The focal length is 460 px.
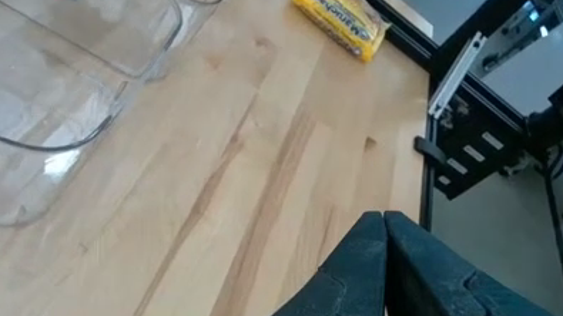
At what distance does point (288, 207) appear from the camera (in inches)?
17.03

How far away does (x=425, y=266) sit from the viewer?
0.240ft

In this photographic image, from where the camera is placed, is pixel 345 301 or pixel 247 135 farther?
pixel 247 135

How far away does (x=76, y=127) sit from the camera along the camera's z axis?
0.370 metres

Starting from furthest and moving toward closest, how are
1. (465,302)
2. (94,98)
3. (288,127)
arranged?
(288,127) > (94,98) > (465,302)

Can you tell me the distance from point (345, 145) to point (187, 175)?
202 millimetres

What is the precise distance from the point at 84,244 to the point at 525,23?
137.62 inches

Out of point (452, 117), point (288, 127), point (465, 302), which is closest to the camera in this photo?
point (465, 302)

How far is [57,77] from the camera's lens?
0.387 meters

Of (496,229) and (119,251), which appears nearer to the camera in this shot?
(119,251)

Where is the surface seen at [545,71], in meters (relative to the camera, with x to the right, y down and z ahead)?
(1.485, -0.489, 2.428)

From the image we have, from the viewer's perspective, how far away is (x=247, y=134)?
458 millimetres

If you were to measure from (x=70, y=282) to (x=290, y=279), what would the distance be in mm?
162

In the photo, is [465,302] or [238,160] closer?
[465,302]

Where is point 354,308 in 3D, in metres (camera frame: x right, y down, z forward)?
(0.010, 0.021, 0.062)

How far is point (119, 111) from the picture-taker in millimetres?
398

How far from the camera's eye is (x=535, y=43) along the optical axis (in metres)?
2.659

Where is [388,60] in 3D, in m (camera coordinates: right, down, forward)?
(0.165, -0.150, 0.696)

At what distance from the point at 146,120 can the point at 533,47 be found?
9.402 ft

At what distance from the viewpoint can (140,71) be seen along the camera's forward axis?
43.3 centimetres

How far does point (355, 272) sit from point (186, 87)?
40.0 centimetres

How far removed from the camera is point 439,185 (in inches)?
34.16

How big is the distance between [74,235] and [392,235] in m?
0.285
